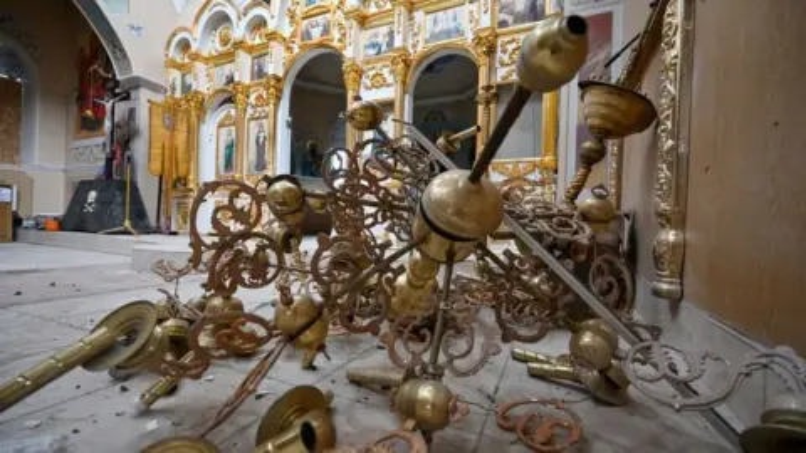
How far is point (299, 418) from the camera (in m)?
0.603
